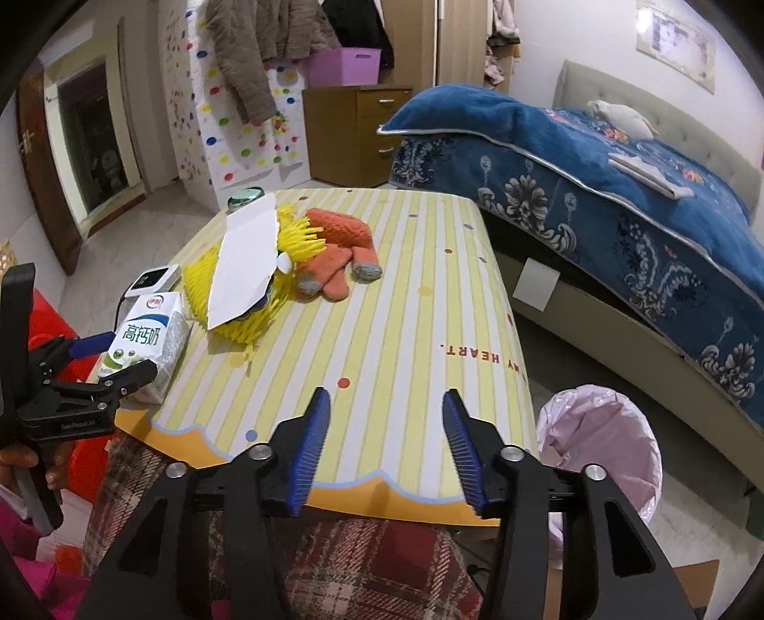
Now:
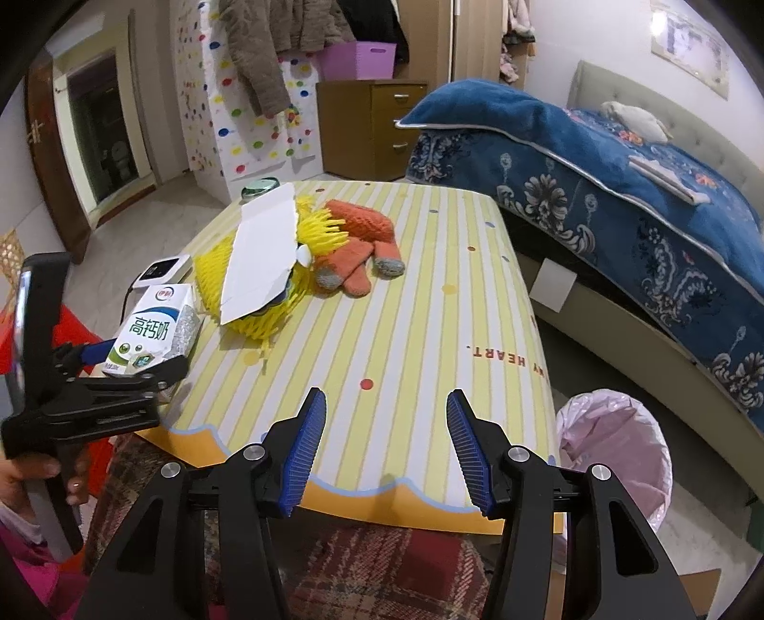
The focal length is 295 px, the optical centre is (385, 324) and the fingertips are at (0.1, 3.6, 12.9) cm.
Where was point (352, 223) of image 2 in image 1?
[331, 230]
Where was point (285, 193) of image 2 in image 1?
[267, 204]
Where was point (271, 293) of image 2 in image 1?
[253, 298]
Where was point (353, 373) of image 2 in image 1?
[331, 373]
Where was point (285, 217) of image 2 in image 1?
[267, 226]
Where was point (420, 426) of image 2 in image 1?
[394, 420]
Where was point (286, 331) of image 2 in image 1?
[269, 335]
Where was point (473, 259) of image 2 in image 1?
[450, 261]
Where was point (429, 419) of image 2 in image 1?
[404, 415]
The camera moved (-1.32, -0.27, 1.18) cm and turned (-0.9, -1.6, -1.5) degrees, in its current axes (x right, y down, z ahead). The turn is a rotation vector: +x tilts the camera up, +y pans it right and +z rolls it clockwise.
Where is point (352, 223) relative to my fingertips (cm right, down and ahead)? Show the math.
Match in image 1: (331, 230)
Lens distortion: too large to triangulate
Depth ~ 30.6 cm
Right of the camera ~ -3.6 cm
Down from the camera ~ -11.0 cm
From the fingertips = (right, down, depth) - fingertips = (-3.6, -11.0, 30.6) - (0.1, 3.6, 12.9) = (-3.7, -14.6, 17.7) cm
Between the fingers? no
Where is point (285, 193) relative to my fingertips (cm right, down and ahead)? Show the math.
Match in image 1: (267, 204)
Lens distortion: too large to triangulate
Depth ~ 28.2 cm
Right of the camera ~ -10.8 cm
Down from the camera ~ -14.0 cm
From the fingertips = (right, down, depth) - fingertips = (-10.8, -14.0, 28.2) - (0.1, 3.6, 12.9) = (-10.9, -17.6, 15.3) cm
Between the fingers? no
